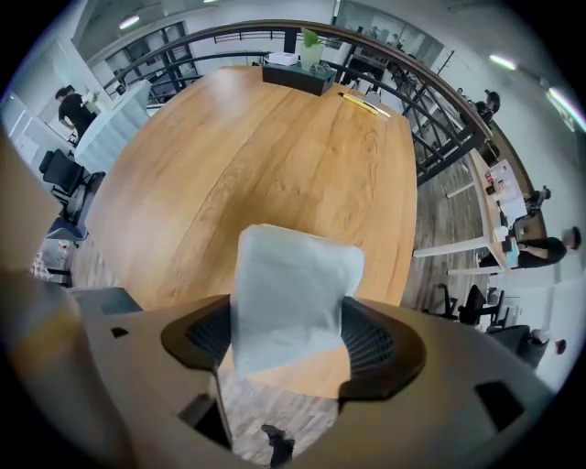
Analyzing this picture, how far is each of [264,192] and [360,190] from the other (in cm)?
21.2

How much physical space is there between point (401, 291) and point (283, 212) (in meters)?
0.31

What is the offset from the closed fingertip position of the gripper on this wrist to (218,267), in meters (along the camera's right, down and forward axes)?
(-0.126, 0.014, 0.128)

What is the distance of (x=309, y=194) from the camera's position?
27.8cm

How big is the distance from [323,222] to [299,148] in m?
0.19

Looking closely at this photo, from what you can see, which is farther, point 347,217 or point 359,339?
point 347,217

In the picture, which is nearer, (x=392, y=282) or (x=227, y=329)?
(x=227, y=329)

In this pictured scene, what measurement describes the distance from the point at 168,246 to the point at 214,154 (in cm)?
23.6

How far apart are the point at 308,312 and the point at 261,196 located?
0.782ft

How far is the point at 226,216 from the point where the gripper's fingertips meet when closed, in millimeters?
209

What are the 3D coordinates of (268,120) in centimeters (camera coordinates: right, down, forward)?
(-6.0, -30.9, 32.2)

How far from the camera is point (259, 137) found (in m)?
0.30

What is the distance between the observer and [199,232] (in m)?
0.24

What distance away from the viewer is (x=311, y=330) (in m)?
0.08

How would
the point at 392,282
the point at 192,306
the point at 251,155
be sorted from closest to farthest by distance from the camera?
the point at 192,306 → the point at 392,282 → the point at 251,155

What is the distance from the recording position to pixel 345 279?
86 millimetres

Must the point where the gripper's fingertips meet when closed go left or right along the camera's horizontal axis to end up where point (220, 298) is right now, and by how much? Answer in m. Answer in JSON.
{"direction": "left", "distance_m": 0.036}

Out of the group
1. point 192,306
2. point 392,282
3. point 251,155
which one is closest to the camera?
point 192,306

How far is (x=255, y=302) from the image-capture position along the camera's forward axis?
7.4 cm

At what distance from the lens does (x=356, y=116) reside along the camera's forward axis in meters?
0.36

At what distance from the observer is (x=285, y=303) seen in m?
0.08

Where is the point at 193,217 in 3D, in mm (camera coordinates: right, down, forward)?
(-199, -29, 250)

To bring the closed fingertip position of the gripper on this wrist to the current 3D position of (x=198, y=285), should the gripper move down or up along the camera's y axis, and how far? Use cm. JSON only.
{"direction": "down", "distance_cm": 4.9}

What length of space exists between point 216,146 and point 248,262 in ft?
1.17

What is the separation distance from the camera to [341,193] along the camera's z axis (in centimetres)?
28.2

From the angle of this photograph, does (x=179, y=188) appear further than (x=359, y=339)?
Yes

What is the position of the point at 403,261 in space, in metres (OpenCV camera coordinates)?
(0.251, 0.067, 0.254)
